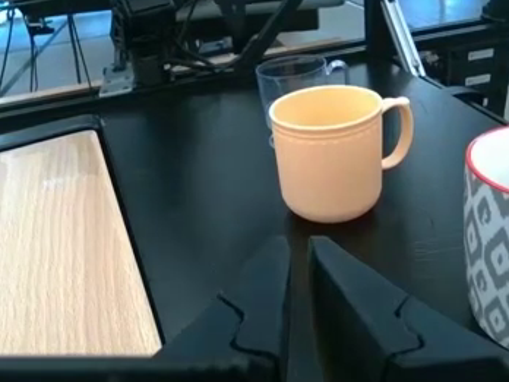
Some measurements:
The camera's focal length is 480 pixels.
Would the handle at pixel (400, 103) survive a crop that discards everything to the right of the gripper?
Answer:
no
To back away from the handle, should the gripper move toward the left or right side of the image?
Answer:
left
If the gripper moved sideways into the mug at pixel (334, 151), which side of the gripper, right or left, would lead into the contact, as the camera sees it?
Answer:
right
